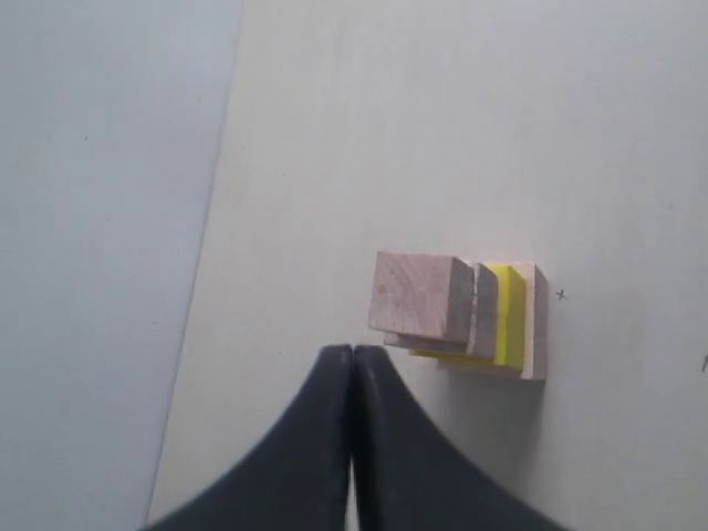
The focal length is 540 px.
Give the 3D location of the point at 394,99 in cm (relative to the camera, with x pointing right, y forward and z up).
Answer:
(4.2, 54.4, 14.2)

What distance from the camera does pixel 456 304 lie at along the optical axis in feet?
0.832

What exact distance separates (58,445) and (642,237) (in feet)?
1.654

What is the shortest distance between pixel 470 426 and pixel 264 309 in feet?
0.754

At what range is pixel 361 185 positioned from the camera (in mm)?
538

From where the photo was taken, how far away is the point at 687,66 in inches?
17.25

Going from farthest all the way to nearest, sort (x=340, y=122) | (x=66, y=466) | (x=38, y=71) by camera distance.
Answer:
(x=340, y=122) → (x=66, y=466) → (x=38, y=71)

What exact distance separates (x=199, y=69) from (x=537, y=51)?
342 millimetres

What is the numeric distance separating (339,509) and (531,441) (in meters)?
0.410

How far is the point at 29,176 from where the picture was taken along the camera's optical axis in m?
0.420

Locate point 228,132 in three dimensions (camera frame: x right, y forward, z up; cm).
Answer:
(-14.2, 62.7, 12.5)

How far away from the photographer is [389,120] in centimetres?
54.0

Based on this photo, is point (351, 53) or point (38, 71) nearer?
point (38, 71)

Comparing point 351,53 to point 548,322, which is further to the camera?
point 351,53

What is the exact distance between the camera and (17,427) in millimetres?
428

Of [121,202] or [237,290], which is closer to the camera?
[121,202]

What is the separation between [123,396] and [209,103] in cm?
31.7

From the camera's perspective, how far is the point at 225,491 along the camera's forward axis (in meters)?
0.066

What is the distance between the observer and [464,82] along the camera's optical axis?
0.516 meters

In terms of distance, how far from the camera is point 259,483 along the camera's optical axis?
0.067 metres

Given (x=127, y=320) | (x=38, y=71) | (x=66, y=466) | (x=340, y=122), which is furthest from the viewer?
(x=340, y=122)

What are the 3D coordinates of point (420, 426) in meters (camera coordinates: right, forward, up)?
(0.011, 0.084, -0.028)

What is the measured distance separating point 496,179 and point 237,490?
1.471ft
